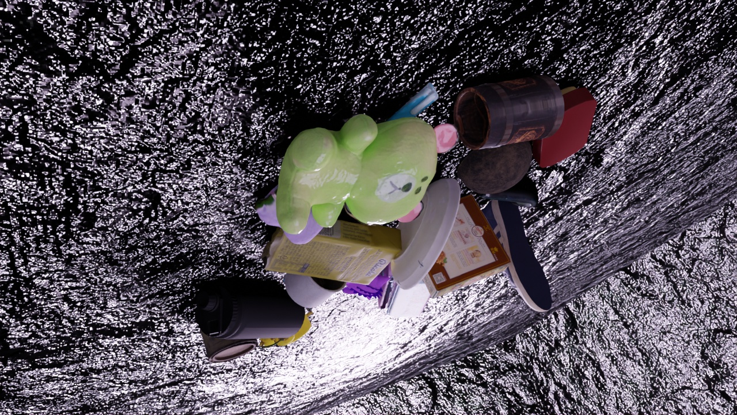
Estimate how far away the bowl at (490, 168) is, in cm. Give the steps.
Edges: (456, 172), (532, 159)
Actual size ≈ 11.9 cm
Size in the image = √((532 - 456)² + (172 - 159)²) = 77 px
Focal length ≈ 530 px
Depth = focal length × actual size / size in the image = 530 × 11.9 / 77 = 81.9 cm
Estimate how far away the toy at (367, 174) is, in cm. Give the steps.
Edges: (281, 161), (456, 141)
Actual size ≈ 19.7 cm
Size in the image = √((456 - 281)² + (161 - 141)²) = 176 px
Depth = focal length × actual size / size in the image = 530 × 19.7 / 176 = 59.3 cm
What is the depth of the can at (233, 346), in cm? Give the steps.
Edges: (202, 336), (258, 344)
Actual size ≈ 10.0 cm
Size in the image = √((258 - 202)² + (344 - 336)²) = 57 px
Depth = focal length × actual size / size in the image = 530 × 10.0 / 57 = 93.0 cm
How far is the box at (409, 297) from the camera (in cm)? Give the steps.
Edges: (381, 274), (430, 296)
Actual size ≈ 10.5 cm
Size in the image = √((430 - 381)² + (296 - 274)²) = 54 px
Depth = focal length × actual size / size in the image = 530 × 10.5 / 54 = 103.1 cm
